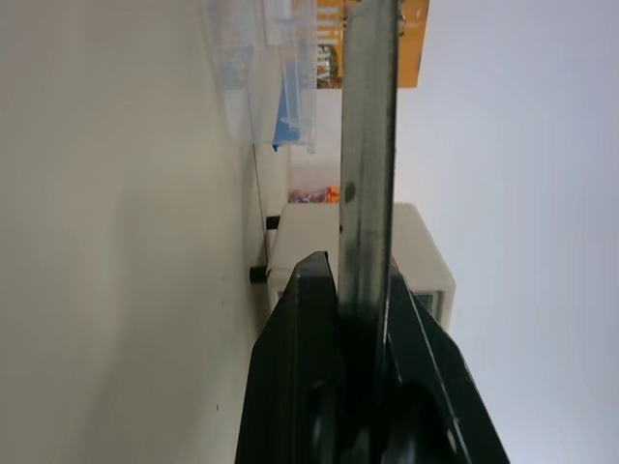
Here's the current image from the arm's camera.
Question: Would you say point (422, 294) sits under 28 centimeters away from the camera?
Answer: No.

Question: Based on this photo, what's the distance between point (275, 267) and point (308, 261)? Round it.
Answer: Taking depth into account, point (275, 267) and point (308, 261) are 24 centimeters apart.

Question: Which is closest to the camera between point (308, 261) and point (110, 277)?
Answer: The nearer to the camera, of point (308, 261) and point (110, 277), is point (308, 261).

